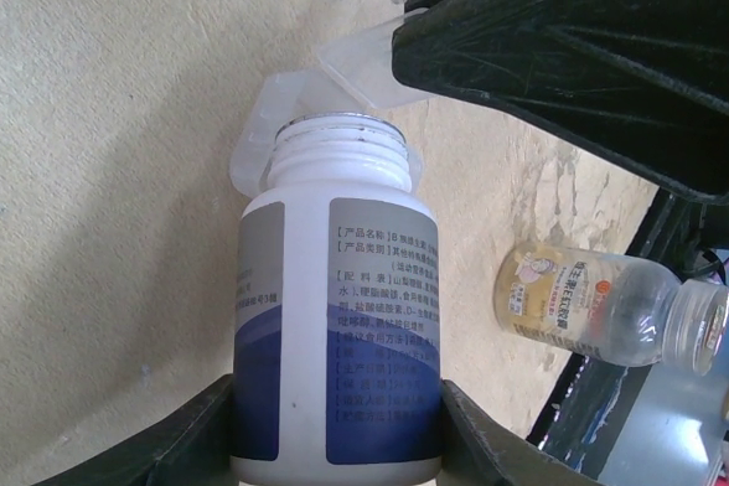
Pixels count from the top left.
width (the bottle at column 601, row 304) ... 4.8cm
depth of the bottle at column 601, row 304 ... 23.5cm
